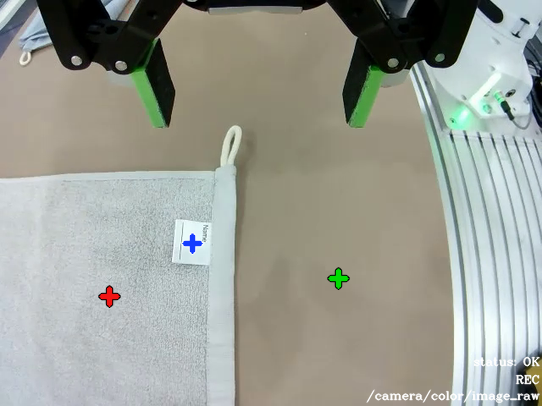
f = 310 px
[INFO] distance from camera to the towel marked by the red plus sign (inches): 7.9
